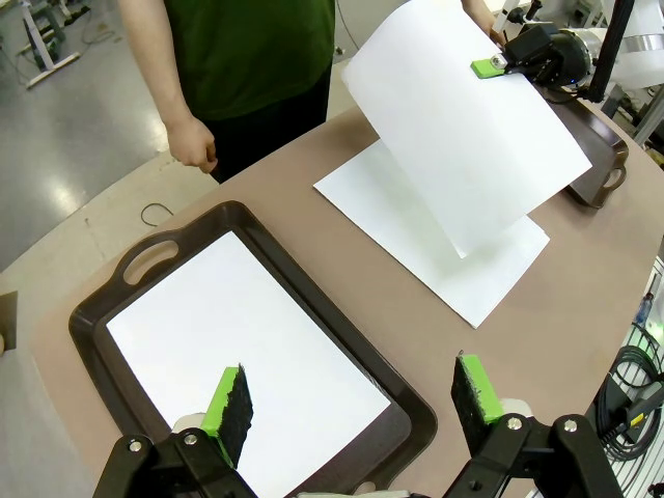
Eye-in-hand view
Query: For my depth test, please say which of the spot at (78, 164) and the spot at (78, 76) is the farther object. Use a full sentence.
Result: Of the spot at (78, 164) and the spot at (78, 76), the one sitting further away is the spot at (78, 76).
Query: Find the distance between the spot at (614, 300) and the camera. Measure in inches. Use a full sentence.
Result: The spot at (614, 300) has a depth from the camera of 18.8 inches.
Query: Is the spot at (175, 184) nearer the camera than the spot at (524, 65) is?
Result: nope
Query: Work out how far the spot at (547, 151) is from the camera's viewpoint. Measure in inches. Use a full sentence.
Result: Along the camera's viewing axis, the spot at (547, 151) is 13.9 inches out.
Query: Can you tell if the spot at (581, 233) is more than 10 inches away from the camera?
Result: yep
